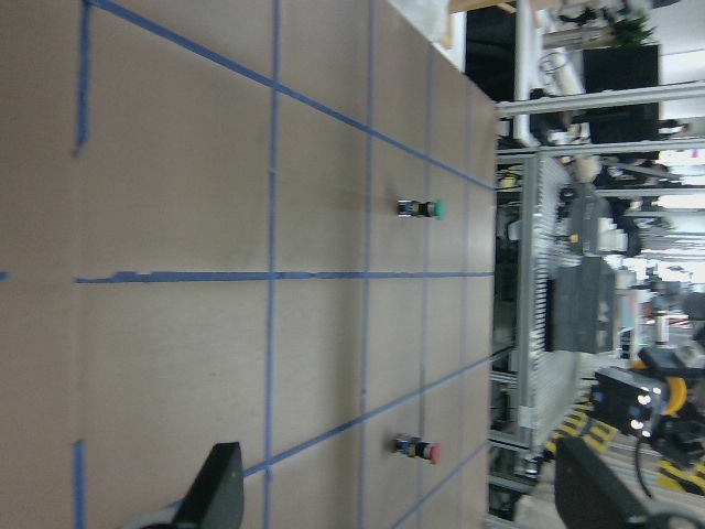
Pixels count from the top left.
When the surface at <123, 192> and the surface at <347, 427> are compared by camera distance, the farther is the surface at <347, 427>.
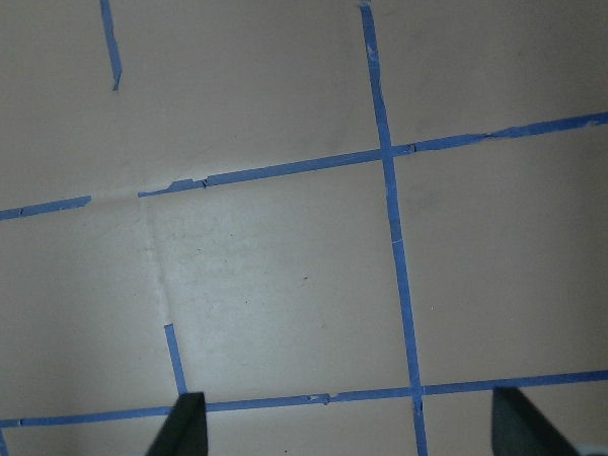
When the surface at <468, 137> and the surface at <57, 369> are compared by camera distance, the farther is the surface at <57, 369>.
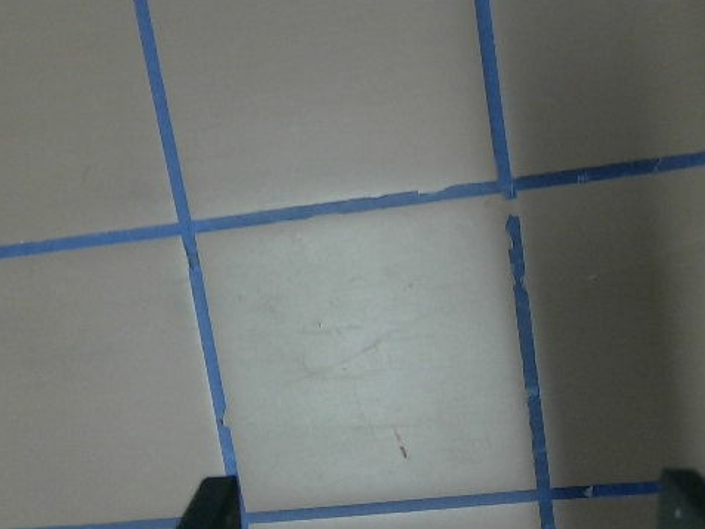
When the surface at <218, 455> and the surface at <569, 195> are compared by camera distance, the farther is the surface at <218, 455>.
